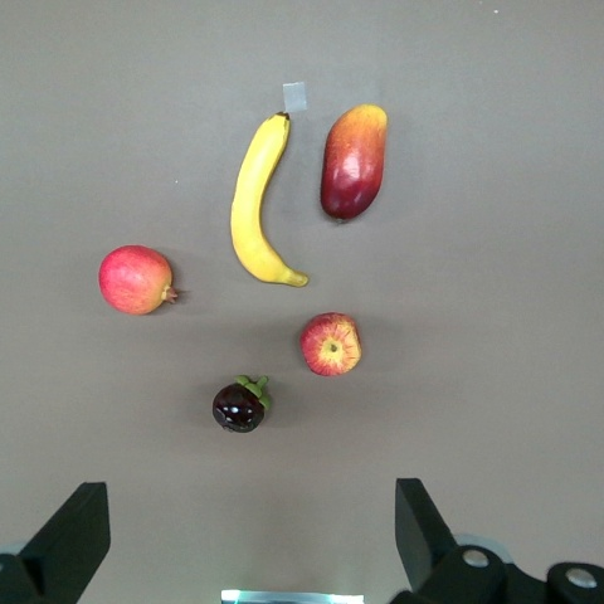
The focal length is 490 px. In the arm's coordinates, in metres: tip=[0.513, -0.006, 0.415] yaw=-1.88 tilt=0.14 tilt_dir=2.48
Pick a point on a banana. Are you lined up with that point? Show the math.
Banana: pixel (258, 257)
Spot straight below the gripper: (293, 285)
Error right in the picture ≈ -0.037 m
Error up in the picture ≈ 0.036 m
Picture right, in the arm's axes = (cos(yaw), sin(yaw)) = (cos(-1.88), sin(-1.88)) = (-0.304, -0.953)
Picture up, in the arm's axes = (-sin(yaw), cos(yaw)) = (0.953, -0.304)
Move = error right × picture right + error up × picture up = -0.037 × (-0.304, -0.953) + 0.036 × (0.953, -0.304) = (0.046, 0.024) m
Target = tip + move = (0.513, -0.006) + (0.046, 0.024) = (0.559, 0.018) m
Length of the move = √(0.046² + 0.024²) = 0.052 m
Lined up (within 0.02 m)? 0.052 ≥ 0.02, so no
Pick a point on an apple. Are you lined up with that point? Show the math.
Apple: pixel (327, 340)
Spot straight below the gripper: (293, 285)
Error right in the picture ≈ 0.038 m
Error up in the picture ≈ -0.053 m
Picture right, in the arm's axes = (cos(yaw), sin(yaw)) = (cos(-1.88), sin(-1.88)) = (-0.304, -0.953)
Picture up, in the arm's axes = (-sin(yaw), cos(yaw)) = (0.953, -0.304)
Move = error right × picture right + error up × picture up = 0.038 × (-0.304, -0.953) + (-0.053) × (0.953, -0.304) = (-0.062, -0.020) m
Target = tip + move = (0.513, -0.006) + (-0.062, -0.020) = (0.451, -0.026) m
Length of the move = √((-0.062)² + (-0.020)²) = 0.065 m
Lined up (within 0.02 m)? 0.065 ≥ 0.02, so no
